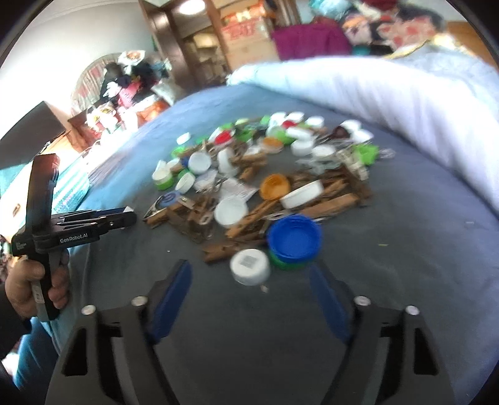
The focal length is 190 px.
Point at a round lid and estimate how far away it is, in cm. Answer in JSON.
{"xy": [250, 267], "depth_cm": 14.1}
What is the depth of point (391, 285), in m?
0.107
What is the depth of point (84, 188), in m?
0.403
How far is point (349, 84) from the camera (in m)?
0.271
